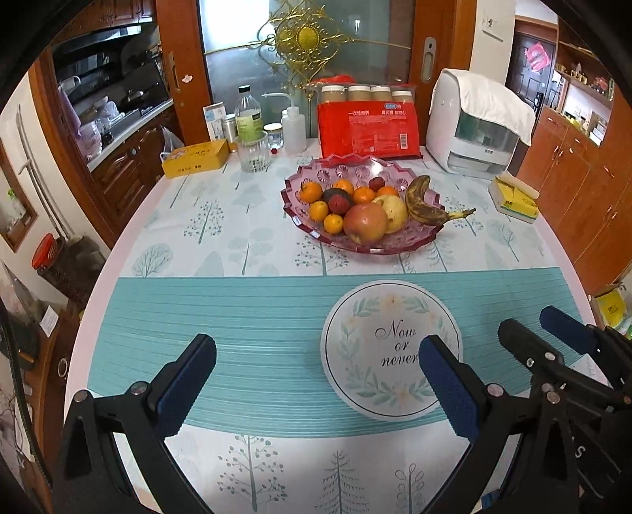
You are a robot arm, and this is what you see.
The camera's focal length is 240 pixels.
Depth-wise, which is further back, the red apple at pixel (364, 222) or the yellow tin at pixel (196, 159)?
The yellow tin.
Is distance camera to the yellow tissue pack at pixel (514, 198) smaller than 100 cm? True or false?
True.
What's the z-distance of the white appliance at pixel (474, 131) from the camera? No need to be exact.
Around 45 cm.
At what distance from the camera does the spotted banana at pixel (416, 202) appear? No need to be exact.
Around 36 cm.
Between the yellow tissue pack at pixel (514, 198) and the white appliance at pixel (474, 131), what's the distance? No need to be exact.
Around 20 cm.
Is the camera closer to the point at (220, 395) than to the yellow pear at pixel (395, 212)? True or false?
True.
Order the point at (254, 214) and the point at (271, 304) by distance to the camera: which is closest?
The point at (271, 304).
